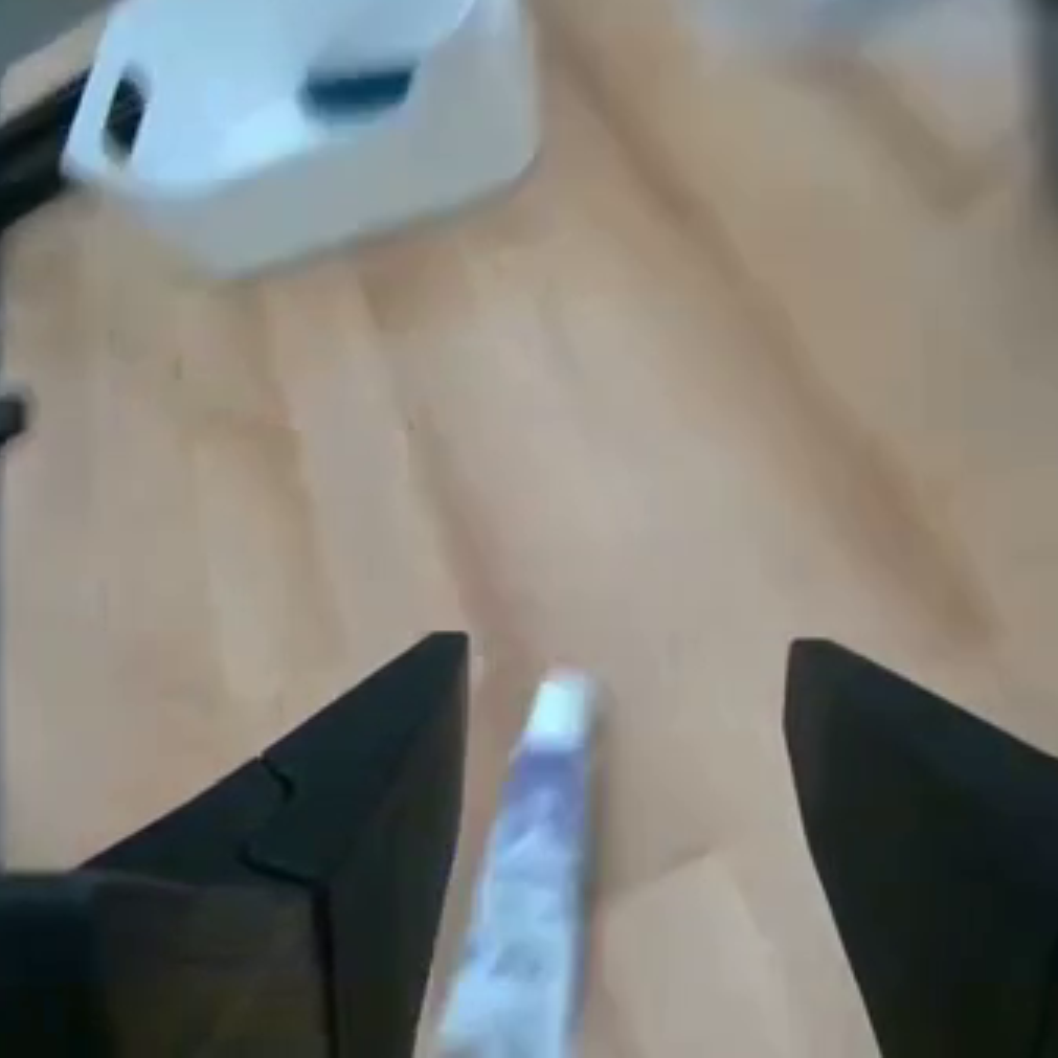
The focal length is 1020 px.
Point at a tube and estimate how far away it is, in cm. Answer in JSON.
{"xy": [519, 824], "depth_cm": 28.0}
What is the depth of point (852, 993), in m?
0.245
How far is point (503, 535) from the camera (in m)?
0.350
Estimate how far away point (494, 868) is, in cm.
28.0
